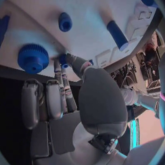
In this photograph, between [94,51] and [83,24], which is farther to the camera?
[94,51]

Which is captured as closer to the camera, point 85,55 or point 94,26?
point 94,26

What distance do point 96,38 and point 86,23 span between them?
0.040 meters

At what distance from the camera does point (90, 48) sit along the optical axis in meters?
0.120

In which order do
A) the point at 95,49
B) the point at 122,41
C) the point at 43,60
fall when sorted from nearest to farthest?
the point at 122,41, the point at 43,60, the point at 95,49

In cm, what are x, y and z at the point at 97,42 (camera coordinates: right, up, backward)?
(3.4, 6.9, -10.9)

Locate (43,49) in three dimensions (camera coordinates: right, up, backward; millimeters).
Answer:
(-65, 45, -75)

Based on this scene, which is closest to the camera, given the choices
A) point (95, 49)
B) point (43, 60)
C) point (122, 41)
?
point (122, 41)

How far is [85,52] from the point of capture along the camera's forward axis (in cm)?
13.3

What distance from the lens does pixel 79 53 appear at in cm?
12.6

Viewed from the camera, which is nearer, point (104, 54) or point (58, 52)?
point (58, 52)

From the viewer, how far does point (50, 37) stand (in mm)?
64

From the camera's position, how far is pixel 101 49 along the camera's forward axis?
0.458 ft

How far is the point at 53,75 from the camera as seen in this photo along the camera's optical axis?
17.5 cm

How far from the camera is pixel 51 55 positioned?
0.328 ft

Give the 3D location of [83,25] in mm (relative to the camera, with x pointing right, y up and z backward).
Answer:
(3, 65, -65)

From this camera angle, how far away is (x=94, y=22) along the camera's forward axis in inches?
2.49

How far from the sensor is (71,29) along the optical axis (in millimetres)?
64

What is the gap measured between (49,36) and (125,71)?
865 mm

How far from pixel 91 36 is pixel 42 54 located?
9.0 cm

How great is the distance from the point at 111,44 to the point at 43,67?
0.582 feet

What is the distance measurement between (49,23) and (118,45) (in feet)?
0.299
